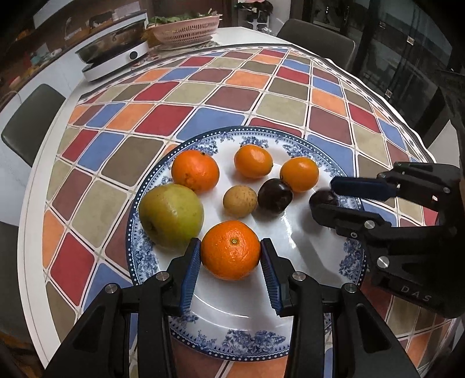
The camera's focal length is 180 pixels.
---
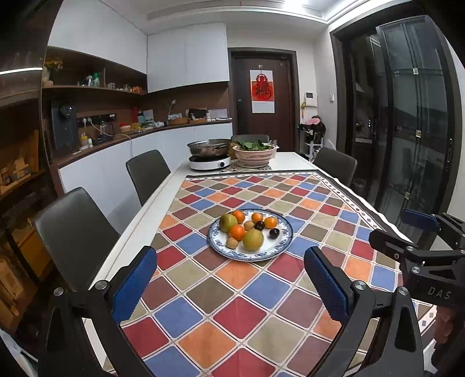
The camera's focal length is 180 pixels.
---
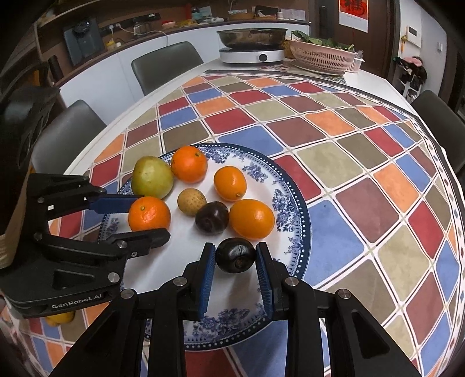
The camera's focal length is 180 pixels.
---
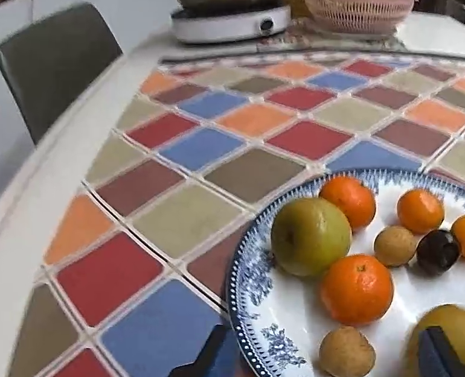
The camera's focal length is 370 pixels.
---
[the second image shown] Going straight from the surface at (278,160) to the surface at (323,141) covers 143.0 centimeters.
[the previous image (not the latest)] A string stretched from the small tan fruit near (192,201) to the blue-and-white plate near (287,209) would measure 8.5 centimeters.
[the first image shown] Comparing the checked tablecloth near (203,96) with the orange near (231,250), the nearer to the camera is the orange.
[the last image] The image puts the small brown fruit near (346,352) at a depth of 15.7 centimeters.
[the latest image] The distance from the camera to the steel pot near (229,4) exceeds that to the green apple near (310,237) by 44.4 centimeters.
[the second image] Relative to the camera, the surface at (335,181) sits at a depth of 75.7 centimeters.
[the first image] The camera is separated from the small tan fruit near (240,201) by 13.5 centimeters.
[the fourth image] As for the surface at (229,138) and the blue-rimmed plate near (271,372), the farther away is the surface at (229,138).
